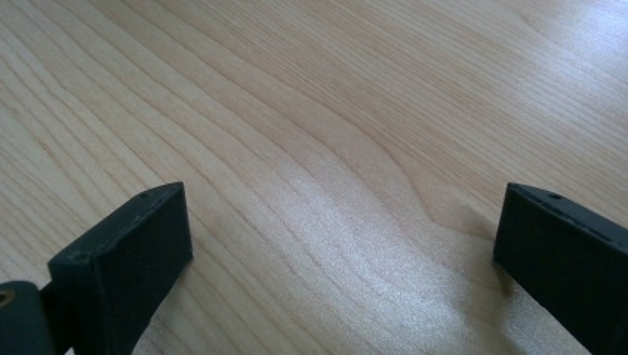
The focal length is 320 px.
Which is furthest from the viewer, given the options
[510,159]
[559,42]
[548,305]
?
[559,42]

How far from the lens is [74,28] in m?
0.14

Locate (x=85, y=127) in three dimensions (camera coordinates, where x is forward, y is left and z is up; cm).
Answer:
(11.7, 8.4, 1.8)

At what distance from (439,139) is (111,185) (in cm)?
11.4

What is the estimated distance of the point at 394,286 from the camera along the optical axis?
0.09 metres

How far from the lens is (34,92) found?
125mm

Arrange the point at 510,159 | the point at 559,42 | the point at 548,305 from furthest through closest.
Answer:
the point at 559,42 → the point at 510,159 → the point at 548,305

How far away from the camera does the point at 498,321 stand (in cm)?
8.9

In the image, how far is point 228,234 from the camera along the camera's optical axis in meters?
0.10

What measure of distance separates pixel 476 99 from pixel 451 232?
0.06m

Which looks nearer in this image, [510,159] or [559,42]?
[510,159]

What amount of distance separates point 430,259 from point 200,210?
0.07 metres

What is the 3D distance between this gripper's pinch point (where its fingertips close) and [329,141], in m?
0.02

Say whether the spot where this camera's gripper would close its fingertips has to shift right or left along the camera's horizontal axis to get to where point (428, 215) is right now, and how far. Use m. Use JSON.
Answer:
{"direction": "right", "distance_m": 0.028}

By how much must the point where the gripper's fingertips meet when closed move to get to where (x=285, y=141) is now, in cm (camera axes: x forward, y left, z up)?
(0.3, 1.9, 1.9)

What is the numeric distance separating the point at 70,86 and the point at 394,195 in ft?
0.43

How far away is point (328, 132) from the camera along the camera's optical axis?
0.12 meters

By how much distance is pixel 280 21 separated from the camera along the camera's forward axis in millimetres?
143

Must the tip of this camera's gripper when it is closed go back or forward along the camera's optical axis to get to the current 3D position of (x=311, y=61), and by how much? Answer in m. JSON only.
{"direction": "forward", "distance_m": 0.020}

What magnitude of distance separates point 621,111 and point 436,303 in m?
0.10

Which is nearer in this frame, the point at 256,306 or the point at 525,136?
the point at 256,306

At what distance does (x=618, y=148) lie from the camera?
4.46 inches

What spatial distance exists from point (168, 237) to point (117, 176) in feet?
0.16

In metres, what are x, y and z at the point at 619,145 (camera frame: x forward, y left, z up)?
(0.114, -0.109, 0.011)

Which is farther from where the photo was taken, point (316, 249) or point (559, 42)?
point (559, 42)

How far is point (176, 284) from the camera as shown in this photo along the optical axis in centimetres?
9.4

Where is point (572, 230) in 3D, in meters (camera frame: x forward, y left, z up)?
(0.063, -0.051, -0.010)
